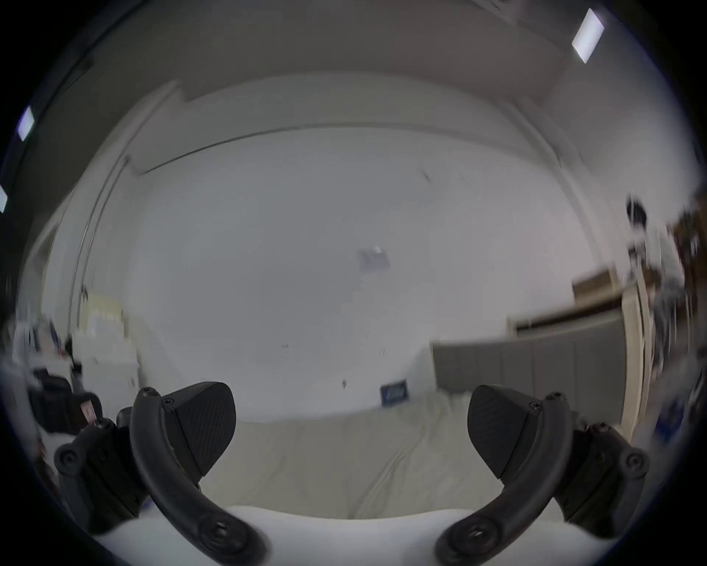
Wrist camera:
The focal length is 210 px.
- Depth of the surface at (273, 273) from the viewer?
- About 138 cm from the camera.
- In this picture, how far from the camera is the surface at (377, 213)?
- I'd say 164 cm.
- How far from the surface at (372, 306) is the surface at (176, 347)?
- It's about 147 cm.
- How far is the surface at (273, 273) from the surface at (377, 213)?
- I'd say 94 cm.
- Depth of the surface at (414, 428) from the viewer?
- Somewhere near 76 cm.
